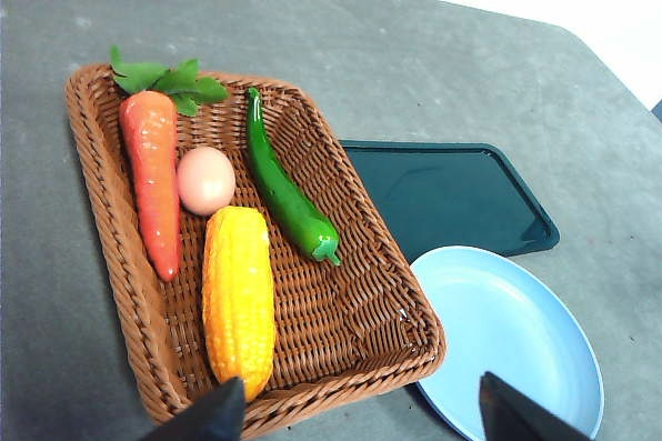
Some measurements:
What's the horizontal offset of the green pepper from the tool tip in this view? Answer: Maybe 2.5 inches left.
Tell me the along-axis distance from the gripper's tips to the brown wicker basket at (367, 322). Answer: 9.4 inches ahead.
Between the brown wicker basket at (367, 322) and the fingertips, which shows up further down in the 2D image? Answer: In the 2D image, the fingertips appear further down.
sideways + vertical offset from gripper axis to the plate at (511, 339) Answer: Move the gripper 5.3 inches right and 6.0 inches down.
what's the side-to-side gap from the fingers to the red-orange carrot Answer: 5.8 inches left or so.
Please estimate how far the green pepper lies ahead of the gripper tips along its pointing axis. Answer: 11.5 inches from the fingertips.
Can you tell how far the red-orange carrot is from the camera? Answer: Estimated at 13.8 inches.
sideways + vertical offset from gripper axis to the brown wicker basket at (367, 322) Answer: Go 0.1 inches right and 4.0 inches down.
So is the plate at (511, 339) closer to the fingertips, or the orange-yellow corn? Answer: The orange-yellow corn — that one's closer.
